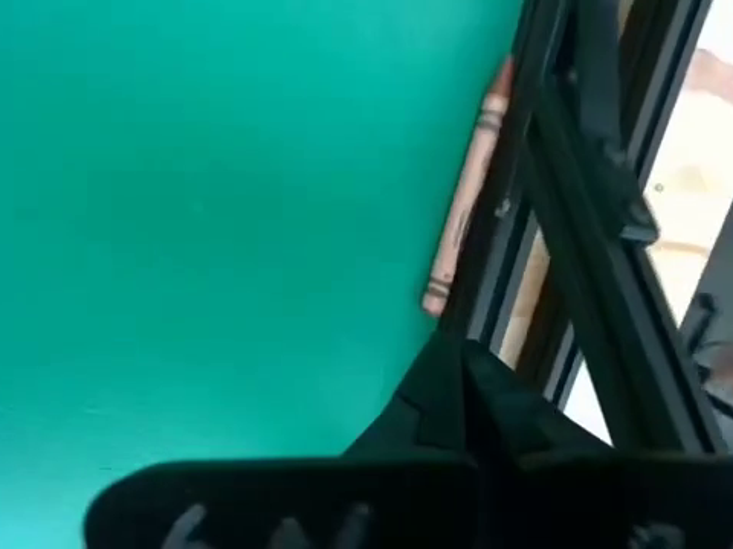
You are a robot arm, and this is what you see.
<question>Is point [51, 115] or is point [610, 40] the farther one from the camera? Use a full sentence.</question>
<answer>Of point [51, 115] and point [610, 40], the more distant from the viewpoint is point [610, 40].</answer>
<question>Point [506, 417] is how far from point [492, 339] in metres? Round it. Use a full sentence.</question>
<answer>Point [492, 339] and point [506, 417] are 0.12m apart.</answer>
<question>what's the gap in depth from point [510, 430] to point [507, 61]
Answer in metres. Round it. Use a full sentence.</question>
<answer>The difference in camera distance, point [507, 61] minus point [510, 430], is 0.09m.</answer>
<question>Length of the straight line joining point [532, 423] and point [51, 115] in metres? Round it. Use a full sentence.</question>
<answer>A string stretched from point [532, 423] to point [51, 115] would measure 0.12m.</answer>
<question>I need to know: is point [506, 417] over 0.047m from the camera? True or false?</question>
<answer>True.</answer>
